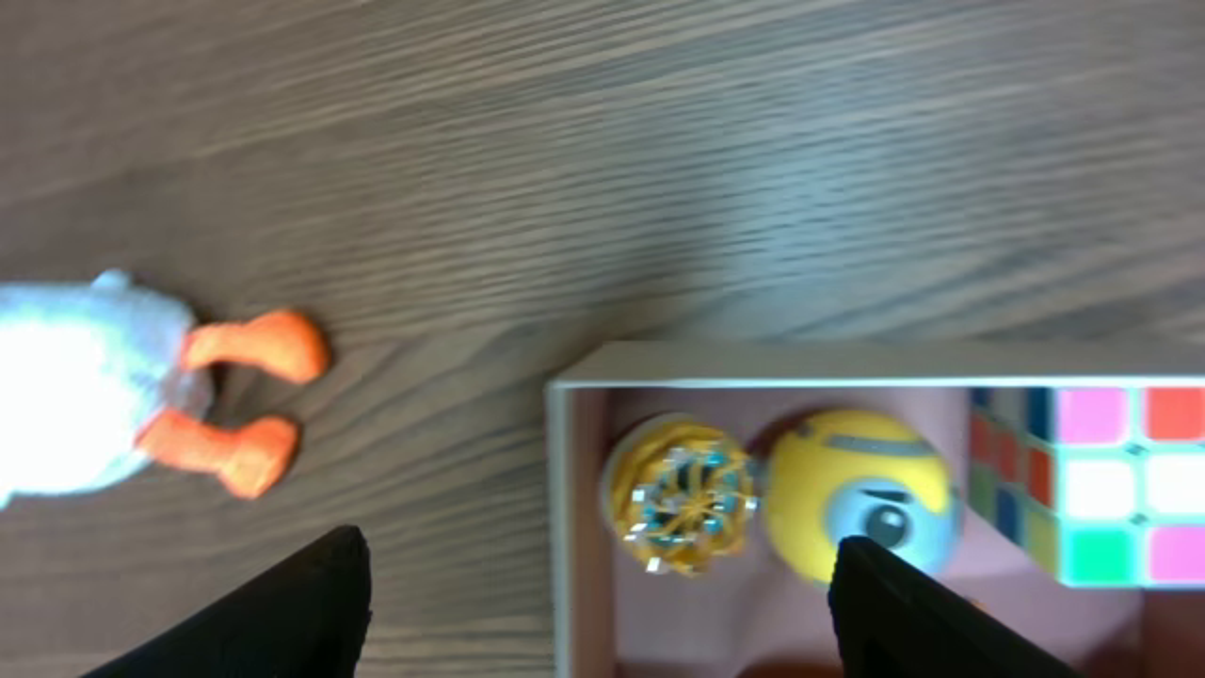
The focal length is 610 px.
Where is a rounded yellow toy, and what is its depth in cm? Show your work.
Position in the image: (859, 473)
Endpoints: (765, 502), (951, 485)
Size in the image = sqrt((951 - 765)**2 + (502 - 485)**2) = 187 px
Real size ~ 5.4 cm
Depth = focal length * real size / size in the image = 610 * 5.4 / 187 = 17.6 cm
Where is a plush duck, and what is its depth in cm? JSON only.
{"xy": [110, 351], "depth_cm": 20.7}
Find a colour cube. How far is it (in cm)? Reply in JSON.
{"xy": [1085, 486], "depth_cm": 16.0}
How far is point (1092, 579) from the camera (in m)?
0.162
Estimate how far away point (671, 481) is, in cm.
19.7
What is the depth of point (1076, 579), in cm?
16.3
